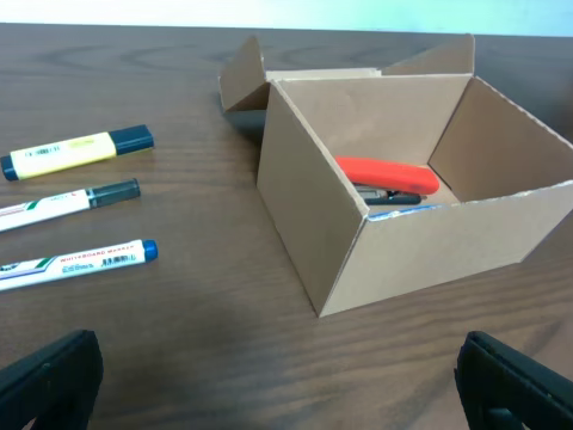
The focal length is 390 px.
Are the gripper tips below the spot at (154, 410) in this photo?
No.

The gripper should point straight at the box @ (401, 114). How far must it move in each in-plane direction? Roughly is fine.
Right 109 mm, up 4 mm.

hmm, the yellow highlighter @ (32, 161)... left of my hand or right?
Left.

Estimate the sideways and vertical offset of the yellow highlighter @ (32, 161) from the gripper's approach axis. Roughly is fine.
Left 189 mm, down 22 mm.

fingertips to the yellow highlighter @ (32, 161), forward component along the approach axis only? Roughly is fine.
215 mm.

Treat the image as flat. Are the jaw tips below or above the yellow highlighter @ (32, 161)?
Below.

